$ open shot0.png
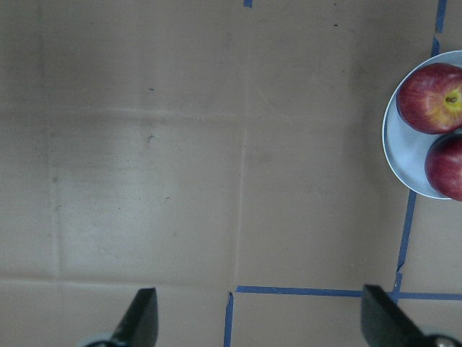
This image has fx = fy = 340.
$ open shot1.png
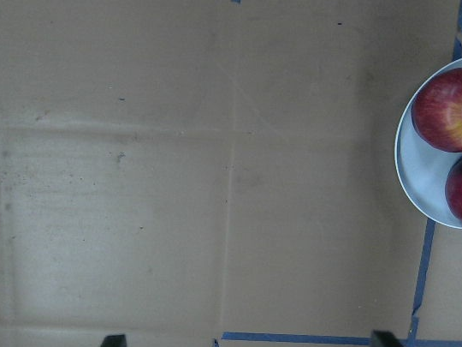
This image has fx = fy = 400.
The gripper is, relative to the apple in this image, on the left.
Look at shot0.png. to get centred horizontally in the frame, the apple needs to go left.
